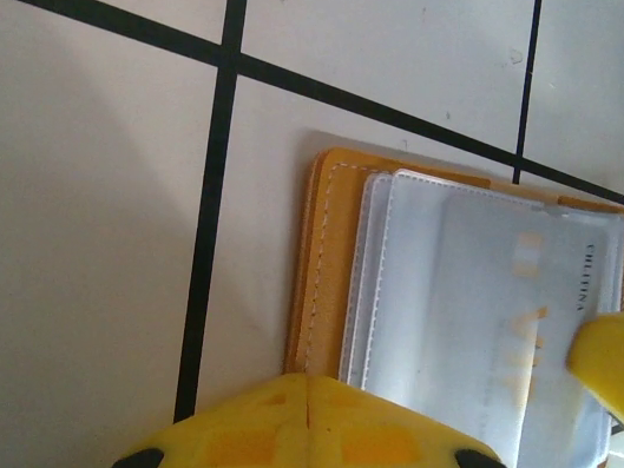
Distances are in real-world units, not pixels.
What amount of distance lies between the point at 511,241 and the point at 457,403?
0.041 meters

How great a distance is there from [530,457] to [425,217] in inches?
3.18

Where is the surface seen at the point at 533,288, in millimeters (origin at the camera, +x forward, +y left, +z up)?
(122, -57, -14)

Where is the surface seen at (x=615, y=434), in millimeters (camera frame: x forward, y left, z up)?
(213, -136, -90)

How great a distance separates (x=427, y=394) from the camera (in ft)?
0.348

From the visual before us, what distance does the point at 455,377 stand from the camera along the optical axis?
0.110m

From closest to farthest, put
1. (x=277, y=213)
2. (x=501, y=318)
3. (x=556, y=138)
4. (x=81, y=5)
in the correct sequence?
1. (x=81, y=5)
2. (x=277, y=213)
3. (x=501, y=318)
4. (x=556, y=138)

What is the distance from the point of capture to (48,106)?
0.066 metres

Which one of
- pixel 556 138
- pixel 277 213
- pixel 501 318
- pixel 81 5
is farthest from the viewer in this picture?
pixel 556 138

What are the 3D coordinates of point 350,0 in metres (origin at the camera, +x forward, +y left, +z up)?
(0.098, -0.008, 0.050)

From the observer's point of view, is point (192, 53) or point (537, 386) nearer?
point (192, 53)

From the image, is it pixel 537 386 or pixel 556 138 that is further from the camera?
pixel 556 138

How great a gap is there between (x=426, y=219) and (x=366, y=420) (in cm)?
4.4

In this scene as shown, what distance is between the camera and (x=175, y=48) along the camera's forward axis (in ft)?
0.250

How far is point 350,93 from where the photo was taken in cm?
10.0

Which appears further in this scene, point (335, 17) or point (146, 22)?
point (335, 17)

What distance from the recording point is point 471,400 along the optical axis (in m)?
0.115

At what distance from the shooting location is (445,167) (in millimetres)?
122

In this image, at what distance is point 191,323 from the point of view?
8.2cm

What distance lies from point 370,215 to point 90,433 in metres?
0.063

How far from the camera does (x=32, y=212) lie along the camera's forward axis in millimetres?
65

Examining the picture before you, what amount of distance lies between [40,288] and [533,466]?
0.133 m

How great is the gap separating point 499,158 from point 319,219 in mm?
74
